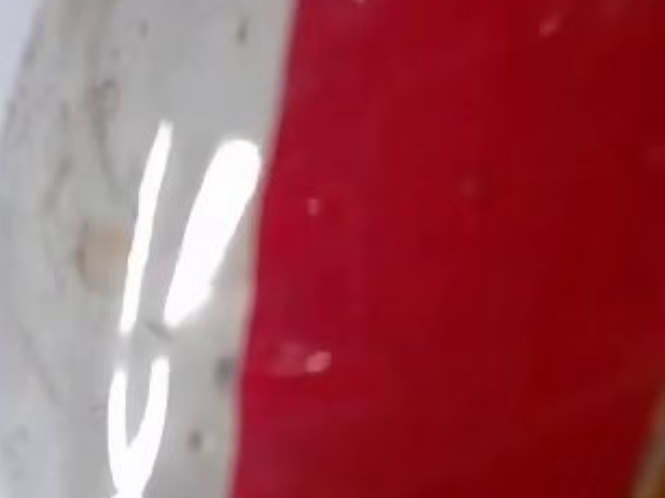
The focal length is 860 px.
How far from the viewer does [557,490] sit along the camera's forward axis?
0.386 ft

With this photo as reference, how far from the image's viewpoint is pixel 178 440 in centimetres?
16.3

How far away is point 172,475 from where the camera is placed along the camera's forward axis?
0.527ft

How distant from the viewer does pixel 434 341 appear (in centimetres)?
13.2
